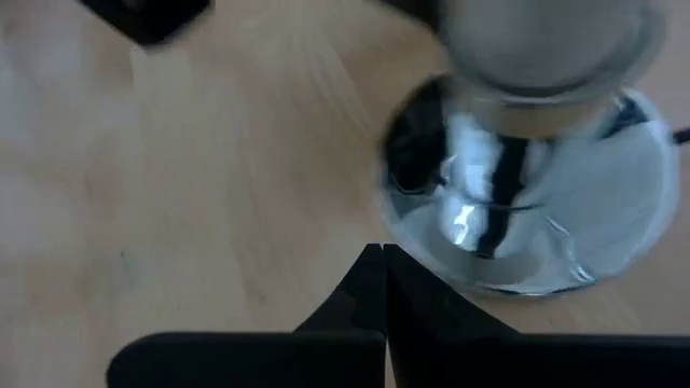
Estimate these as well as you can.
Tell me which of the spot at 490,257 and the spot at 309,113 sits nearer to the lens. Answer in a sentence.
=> When the spot at 490,257 and the spot at 309,113 are compared by distance to the camera, the closer is the spot at 490,257.
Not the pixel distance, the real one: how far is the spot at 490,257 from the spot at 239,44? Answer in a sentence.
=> A straight line from the spot at 490,257 to the spot at 239,44 would be 181 mm long.
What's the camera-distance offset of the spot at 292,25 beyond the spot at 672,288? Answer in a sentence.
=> With the spot at 672,288 set to zero depth, the spot at 292,25 sits at 92 mm.
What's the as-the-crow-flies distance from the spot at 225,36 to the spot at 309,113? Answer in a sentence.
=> The 3D distance between the spot at 225,36 and the spot at 309,113 comes to 91 mm.
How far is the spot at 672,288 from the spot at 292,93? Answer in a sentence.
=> The distance of the spot at 672,288 from the spot at 292,93 is about 172 mm.
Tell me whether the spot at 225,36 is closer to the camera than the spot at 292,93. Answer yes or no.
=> no
